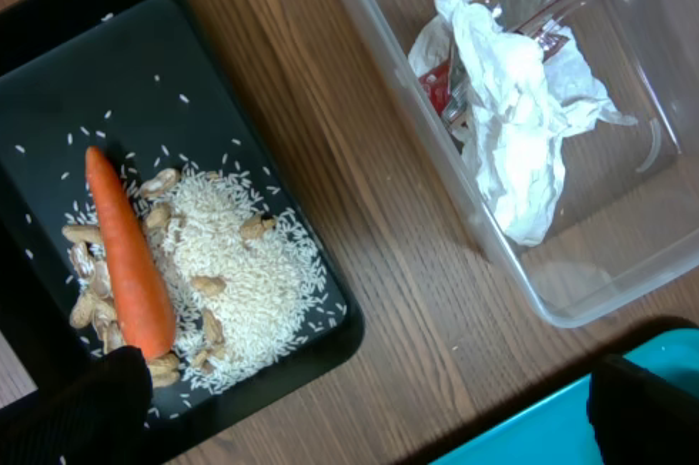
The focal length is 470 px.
Suppose the left side of the image were blacked out. Would the part of the black tray located at [53, 64] be hidden?
yes
Scanning the photo from its right edge to its left, does the centre come after or before the teal tray located at [545, 435]?
after
